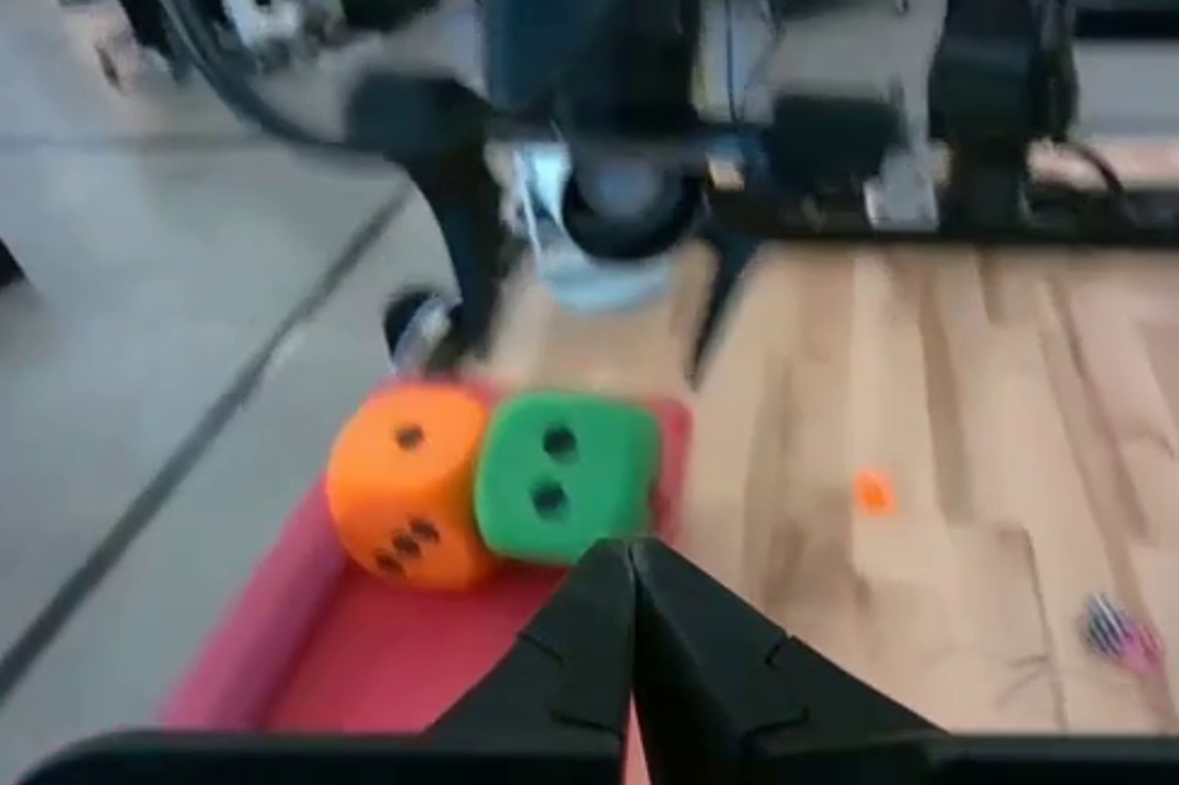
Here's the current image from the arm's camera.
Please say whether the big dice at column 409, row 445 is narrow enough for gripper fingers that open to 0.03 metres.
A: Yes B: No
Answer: B
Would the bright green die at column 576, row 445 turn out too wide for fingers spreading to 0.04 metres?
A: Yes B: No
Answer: A
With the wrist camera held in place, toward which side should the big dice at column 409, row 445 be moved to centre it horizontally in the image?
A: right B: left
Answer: A
